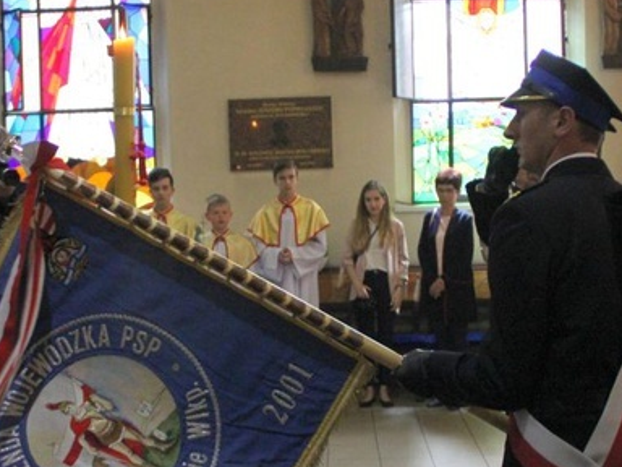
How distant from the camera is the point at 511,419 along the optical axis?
1.91m

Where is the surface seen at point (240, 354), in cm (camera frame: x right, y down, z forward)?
(-14, 24, 197)

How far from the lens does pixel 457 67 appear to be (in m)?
7.77

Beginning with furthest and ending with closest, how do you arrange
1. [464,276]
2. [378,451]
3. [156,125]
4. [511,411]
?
1. [156,125]
2. [464,276]
3. [378,451]
4. [511,411]

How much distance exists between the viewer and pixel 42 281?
79.2 inches

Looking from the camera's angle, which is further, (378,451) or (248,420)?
(378,451)

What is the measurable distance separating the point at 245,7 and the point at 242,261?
2.14 m

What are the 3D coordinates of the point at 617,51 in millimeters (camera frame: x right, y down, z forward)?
(2278, -1352, 7378)

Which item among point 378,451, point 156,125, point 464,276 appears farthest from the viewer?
point 156,125

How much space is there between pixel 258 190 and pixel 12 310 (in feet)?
17.6

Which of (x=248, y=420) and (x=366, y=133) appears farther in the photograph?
(x=366, y=133)

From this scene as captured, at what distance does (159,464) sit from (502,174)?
1.17 meters

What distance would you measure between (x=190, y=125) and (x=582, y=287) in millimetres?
5772

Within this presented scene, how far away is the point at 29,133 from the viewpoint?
301 inches

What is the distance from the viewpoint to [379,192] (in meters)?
6.56

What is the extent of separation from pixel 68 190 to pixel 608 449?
1.17 meters

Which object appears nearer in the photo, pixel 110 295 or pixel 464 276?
pixel 110 295

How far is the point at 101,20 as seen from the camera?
7716 millimetres

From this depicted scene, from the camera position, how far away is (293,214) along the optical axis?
6.45m

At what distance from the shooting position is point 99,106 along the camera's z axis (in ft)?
25.2

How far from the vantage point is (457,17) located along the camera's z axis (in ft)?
25.5

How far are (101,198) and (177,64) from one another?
5462mm

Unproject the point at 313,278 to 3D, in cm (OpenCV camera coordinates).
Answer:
(2, 29, 641)
